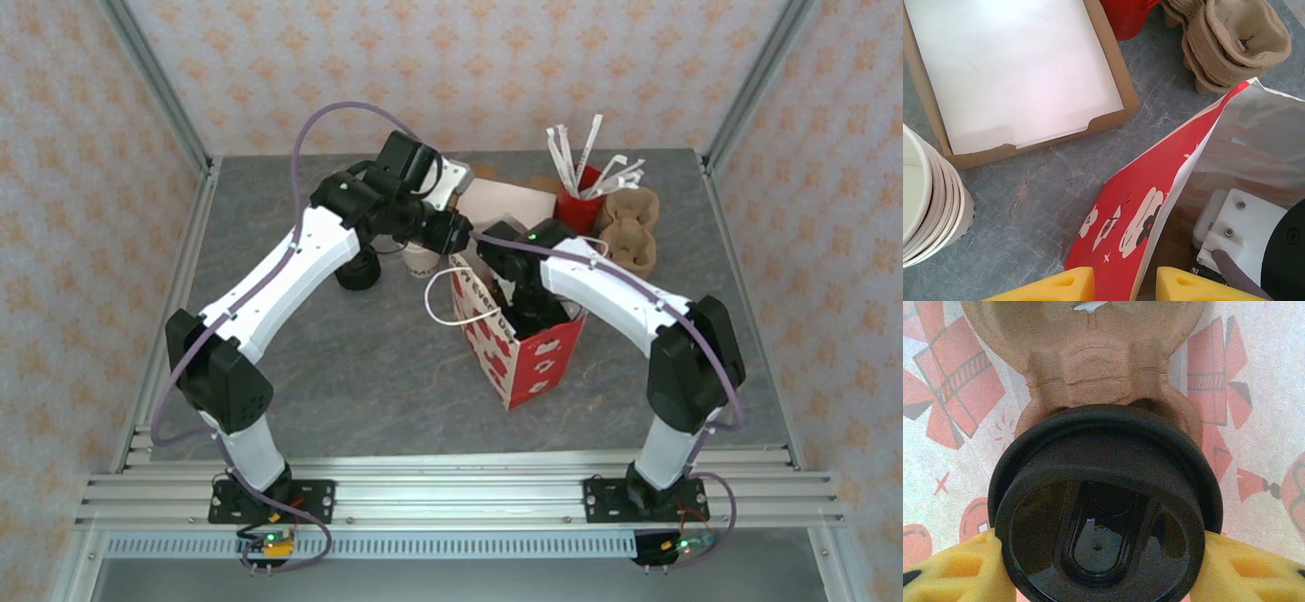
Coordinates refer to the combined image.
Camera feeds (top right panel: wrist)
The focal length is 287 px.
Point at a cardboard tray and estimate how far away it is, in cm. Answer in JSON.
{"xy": [1114, 86], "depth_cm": 36.1}
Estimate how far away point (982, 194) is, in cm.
31.1
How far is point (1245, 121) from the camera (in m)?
0.124
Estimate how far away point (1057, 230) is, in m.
0.324
